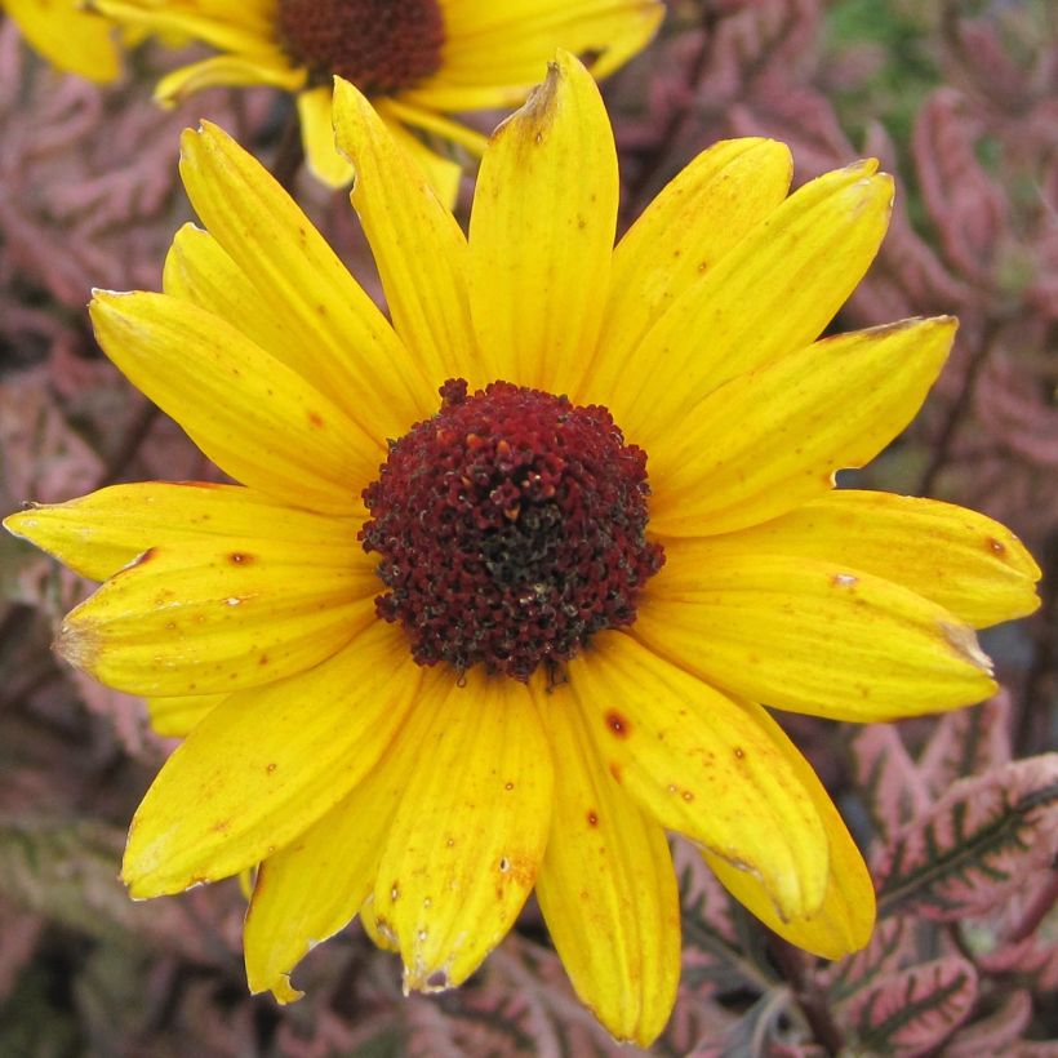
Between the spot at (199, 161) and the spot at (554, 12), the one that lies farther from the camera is the spot at (554, 12).
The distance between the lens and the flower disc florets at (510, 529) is 0.129 m.
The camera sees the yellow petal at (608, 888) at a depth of 0.125 m.
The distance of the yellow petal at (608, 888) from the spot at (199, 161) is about 0.049 m.
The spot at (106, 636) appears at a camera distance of 0.122 m.
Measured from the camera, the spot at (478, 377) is 0.138 m away.
